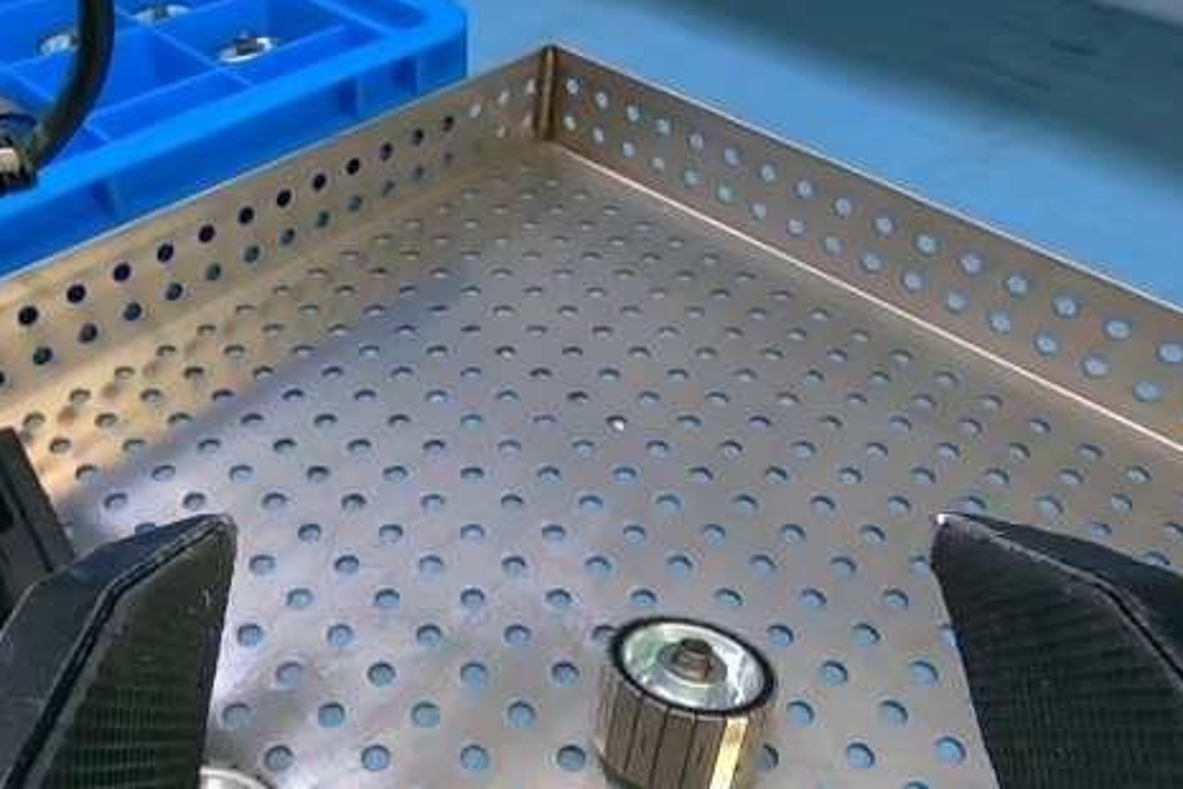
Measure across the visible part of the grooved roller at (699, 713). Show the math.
True size ≈ 3.3 cm
Edges: (602, 691), (765, 729)
Size in pixels = √((765 − 602)² + (729 − 691)²) = 167 px
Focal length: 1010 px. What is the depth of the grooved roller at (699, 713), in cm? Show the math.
Depth = focal length × true size ÷ size in pixels = 1010 × 3.3 ÷ 167 = 20.0 cm
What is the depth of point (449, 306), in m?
0.325
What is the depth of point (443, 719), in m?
0.224
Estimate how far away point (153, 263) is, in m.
0.296
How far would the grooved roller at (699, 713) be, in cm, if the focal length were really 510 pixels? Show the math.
Depth = focal length × true size ÷ size in pixels = 510 × 3.3 ÷ 167 = 10.1 cm
